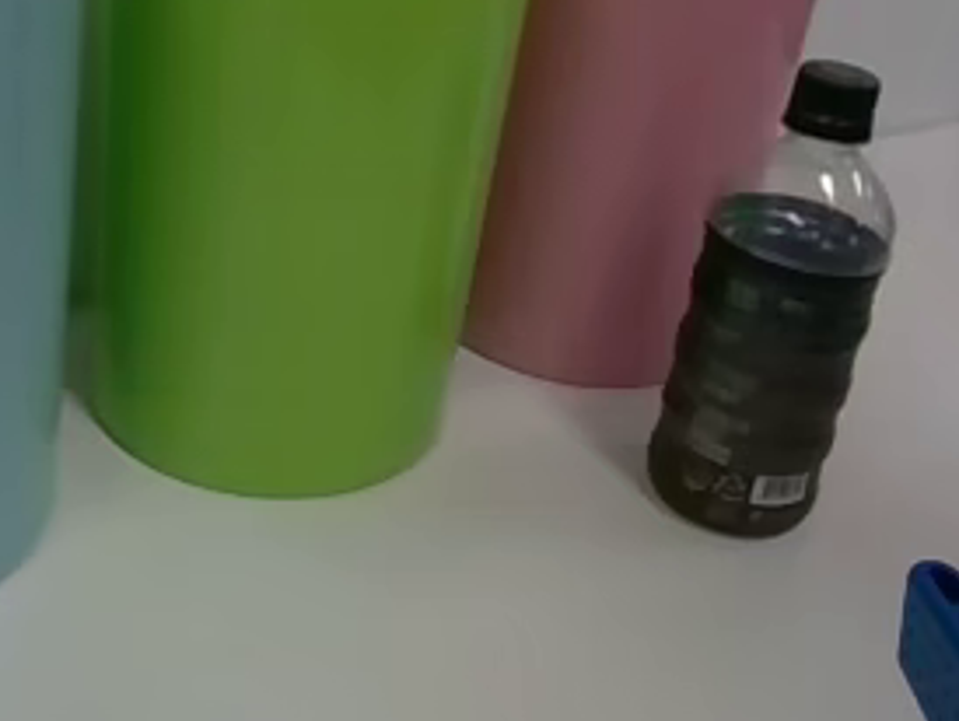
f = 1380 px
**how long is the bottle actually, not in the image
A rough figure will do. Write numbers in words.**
eighteen centimetres

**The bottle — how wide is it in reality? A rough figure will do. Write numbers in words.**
six centimetres

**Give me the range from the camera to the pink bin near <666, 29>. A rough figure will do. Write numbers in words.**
fifty-four centimetres

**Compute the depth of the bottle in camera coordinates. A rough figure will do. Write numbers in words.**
forty-seven centimetres

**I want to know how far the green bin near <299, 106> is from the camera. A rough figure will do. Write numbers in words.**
forty-four centimetres

